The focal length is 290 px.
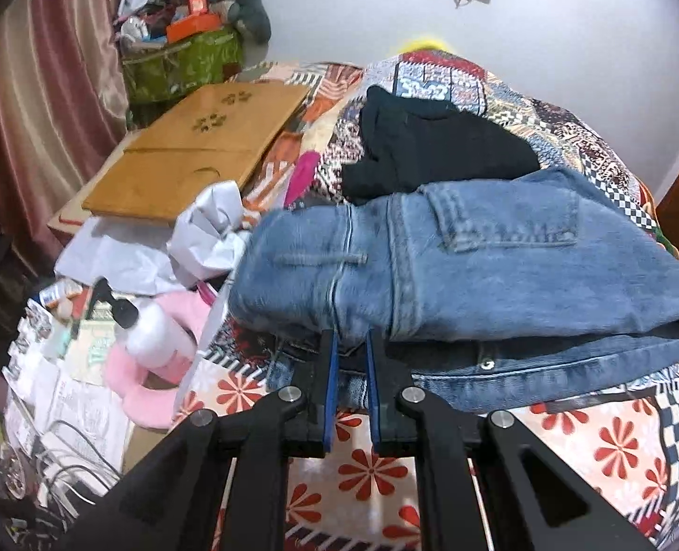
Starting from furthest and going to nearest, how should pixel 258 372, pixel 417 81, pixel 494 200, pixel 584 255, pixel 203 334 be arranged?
pixel 417 81 > pixel 203 334 > pixel 258 372 > pixel 494 200 > pixel 584 255

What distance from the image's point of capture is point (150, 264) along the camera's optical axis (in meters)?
0.401

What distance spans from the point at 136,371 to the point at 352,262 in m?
0.339

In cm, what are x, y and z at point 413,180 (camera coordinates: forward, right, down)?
(33.0, 8.9, -11.5)

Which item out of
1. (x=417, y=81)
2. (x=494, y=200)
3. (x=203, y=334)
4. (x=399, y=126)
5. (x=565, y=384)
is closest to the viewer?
(x=565, y=384)

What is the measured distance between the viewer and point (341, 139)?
1.375ft

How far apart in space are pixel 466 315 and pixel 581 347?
0.080 metres

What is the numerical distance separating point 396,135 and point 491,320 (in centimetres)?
34.1

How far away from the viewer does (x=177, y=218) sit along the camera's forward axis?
1.158 ft

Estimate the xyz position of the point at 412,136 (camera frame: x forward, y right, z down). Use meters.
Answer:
(0.379, 0.106, -0.203)

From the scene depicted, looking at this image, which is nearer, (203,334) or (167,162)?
(203,334)

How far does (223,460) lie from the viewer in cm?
6.0

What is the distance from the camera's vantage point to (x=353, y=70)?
2.538 ft

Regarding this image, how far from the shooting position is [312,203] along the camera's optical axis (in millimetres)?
335

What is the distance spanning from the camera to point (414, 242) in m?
0.156

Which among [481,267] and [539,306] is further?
[481,267]

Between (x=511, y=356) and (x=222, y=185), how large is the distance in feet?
1.208

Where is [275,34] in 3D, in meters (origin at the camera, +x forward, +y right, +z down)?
(1.125, -0.365, -1.295)

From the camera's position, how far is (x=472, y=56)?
3.439 ft

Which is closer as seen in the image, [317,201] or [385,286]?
[385,286]

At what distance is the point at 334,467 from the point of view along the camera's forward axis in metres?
0.140

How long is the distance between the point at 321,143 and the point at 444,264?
1.083 ft

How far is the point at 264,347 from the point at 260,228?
0.306 feet
